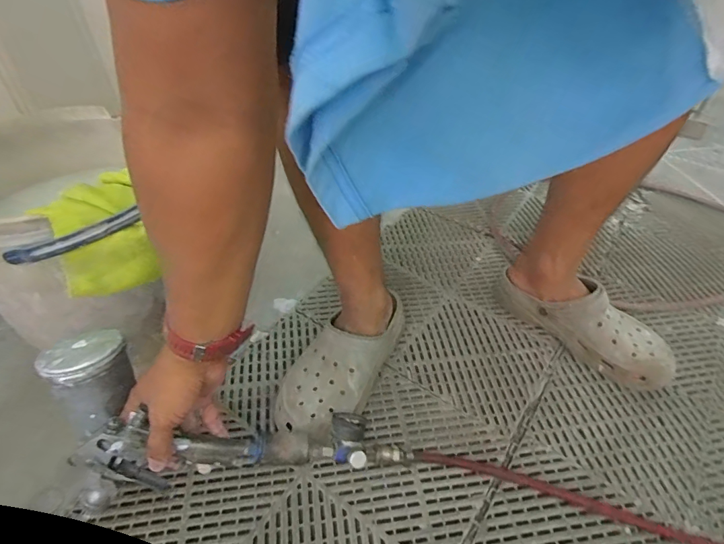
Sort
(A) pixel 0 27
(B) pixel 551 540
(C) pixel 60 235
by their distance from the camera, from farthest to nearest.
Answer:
1. (A) pixel 0 27
2. (B) pixel 551 540
3. (C) pixel 60 235

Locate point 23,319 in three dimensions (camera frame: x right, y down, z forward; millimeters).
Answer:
(-416, 58, 531)

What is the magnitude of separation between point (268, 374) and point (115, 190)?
1.099 ft

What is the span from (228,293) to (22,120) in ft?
1.621

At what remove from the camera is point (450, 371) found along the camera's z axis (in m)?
0.670

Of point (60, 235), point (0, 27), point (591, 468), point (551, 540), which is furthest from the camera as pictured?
point (0, 27)

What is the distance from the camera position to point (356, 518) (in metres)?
0.511

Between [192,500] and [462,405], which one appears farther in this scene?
[462,405]

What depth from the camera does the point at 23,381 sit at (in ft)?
2.112

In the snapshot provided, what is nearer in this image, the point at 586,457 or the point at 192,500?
the point at 192,500

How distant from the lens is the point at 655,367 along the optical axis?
24.20 inches

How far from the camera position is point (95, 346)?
446 millimetres

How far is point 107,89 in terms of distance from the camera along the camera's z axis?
2.594 ft

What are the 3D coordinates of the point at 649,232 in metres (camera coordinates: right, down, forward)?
(0.621, -0.085, 0.934)

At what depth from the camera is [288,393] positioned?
586 mm

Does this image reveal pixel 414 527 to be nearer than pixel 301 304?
Yes

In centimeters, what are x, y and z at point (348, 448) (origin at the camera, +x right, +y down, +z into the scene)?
(-1.5, 20.4, 50.1)

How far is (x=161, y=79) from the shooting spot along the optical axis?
0.230m

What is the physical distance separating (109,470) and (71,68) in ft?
2.160

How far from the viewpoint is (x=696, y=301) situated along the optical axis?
775mm

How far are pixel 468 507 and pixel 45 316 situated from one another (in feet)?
1.811

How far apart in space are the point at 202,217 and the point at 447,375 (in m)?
0.481

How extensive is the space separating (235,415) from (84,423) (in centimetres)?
20.1
